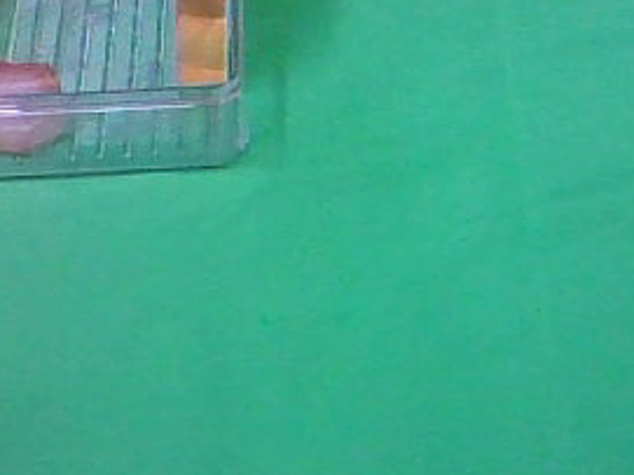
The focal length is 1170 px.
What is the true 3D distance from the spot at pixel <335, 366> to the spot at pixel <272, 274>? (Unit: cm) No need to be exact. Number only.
4
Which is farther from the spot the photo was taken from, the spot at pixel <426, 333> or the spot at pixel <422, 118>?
spot at pixel <422, 118>
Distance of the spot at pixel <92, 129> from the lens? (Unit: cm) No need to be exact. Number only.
45
